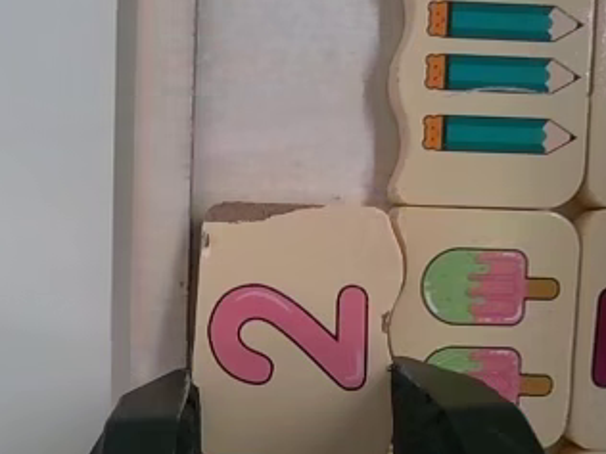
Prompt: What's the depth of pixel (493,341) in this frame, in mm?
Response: 112 millimeters

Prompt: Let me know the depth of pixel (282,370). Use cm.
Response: 9.6 centimeters

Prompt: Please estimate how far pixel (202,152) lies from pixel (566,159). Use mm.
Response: 52 millimeters

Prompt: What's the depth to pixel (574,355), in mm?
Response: 114 millimeters

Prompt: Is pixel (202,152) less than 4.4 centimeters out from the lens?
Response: No

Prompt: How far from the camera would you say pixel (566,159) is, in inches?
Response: 4.5 inches

